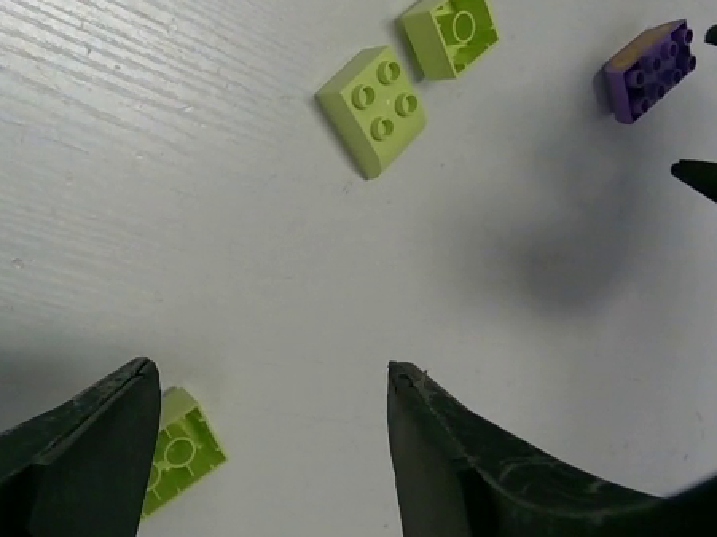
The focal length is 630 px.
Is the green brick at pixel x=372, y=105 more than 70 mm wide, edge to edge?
No.

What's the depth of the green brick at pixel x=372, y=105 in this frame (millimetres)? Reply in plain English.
About 255 mm from the camera.

